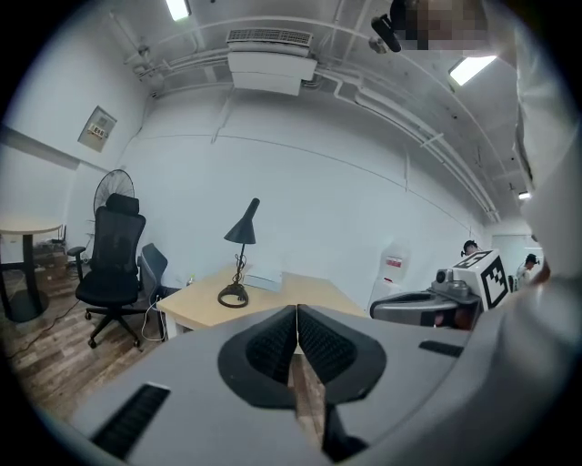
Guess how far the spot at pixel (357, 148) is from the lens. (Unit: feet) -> 4.8 feet.
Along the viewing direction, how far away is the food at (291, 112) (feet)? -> I'd need a view that shows the food, and this one doesn't.
